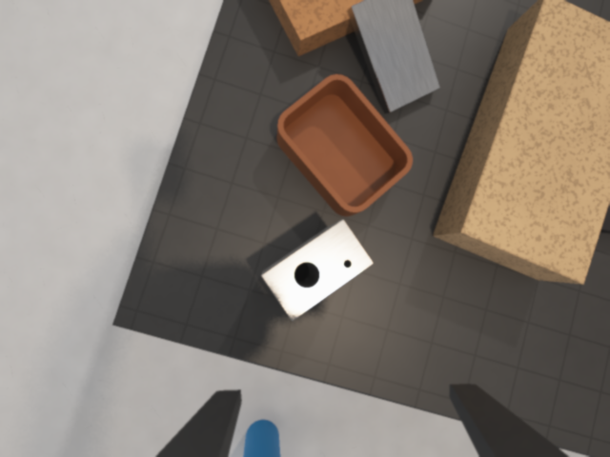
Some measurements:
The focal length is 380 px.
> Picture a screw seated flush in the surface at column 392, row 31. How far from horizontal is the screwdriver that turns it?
72 deg
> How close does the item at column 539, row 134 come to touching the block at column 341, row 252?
72 mm
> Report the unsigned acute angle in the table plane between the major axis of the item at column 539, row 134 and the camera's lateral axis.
68 deg
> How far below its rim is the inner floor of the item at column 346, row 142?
27 mm
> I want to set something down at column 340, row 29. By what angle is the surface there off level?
90 deg
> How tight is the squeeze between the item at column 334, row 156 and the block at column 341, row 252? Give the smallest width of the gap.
13 mm
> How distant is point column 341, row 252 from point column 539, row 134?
178 mm
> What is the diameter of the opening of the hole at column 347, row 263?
6 mm
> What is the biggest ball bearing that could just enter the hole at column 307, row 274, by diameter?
17 mm
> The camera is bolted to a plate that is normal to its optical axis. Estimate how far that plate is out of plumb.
83 deg
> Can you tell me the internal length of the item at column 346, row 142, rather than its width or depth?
87 mm
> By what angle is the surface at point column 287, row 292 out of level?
0 deg
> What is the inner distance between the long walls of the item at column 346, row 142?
61 mm
